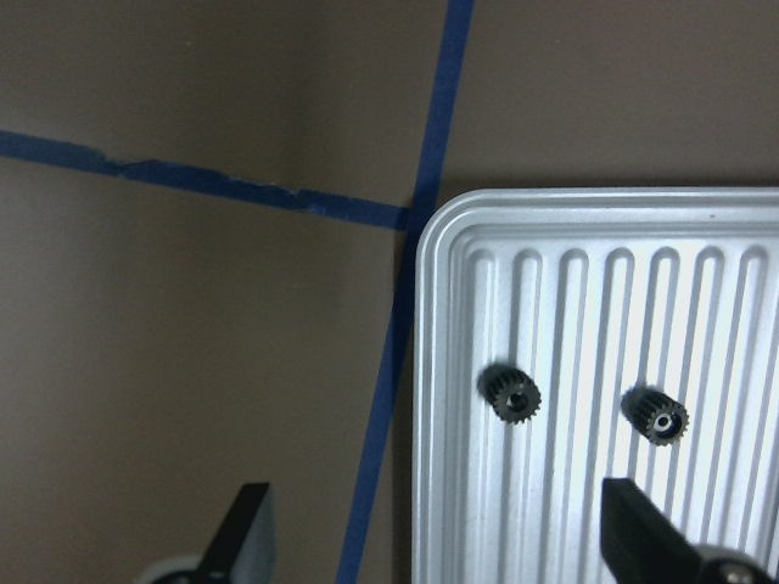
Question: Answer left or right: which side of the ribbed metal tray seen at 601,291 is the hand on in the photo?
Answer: Left

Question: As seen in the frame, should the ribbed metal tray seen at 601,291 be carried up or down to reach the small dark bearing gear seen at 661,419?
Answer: Down

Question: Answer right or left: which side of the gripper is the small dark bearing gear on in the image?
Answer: Right

